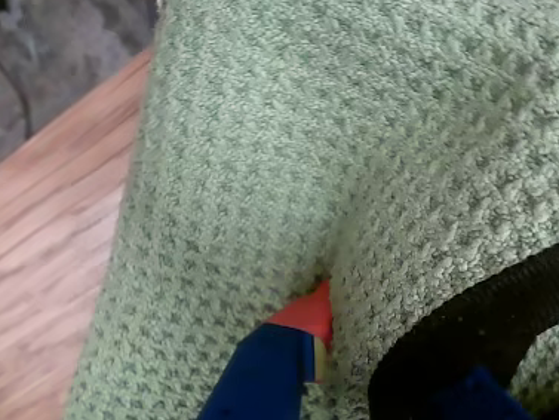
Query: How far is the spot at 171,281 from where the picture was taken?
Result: 20.9cm
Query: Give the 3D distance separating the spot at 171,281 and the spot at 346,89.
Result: 5.6cm
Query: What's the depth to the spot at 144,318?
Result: 21.2cm
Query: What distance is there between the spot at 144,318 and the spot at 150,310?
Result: 0.2cm
